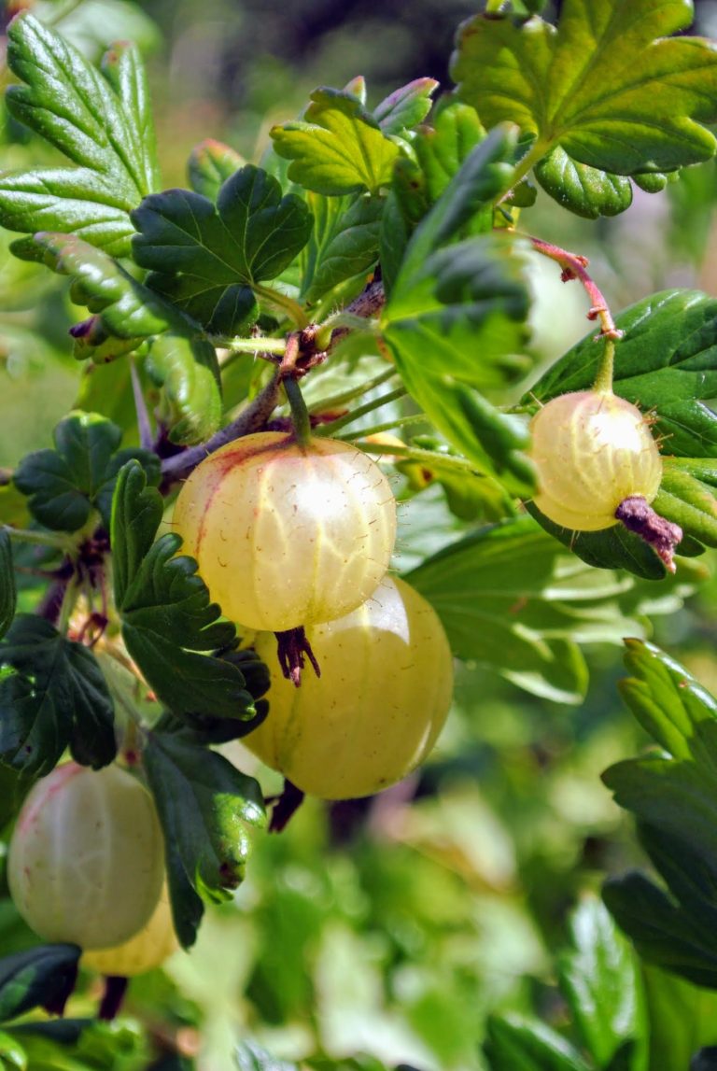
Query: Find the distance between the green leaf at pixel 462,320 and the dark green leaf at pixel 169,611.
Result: 3.9 cm
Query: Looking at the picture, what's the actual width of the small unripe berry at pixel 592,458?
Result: 1.1 cm
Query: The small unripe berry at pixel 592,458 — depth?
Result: 14.8 cm
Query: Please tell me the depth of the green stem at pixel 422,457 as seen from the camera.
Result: 17.1 cm
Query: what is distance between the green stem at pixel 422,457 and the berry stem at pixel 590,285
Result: 2.4 cm
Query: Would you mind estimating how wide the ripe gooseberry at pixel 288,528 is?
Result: 1.9 cm
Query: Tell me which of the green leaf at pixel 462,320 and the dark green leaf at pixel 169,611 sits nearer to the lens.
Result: The green leaf
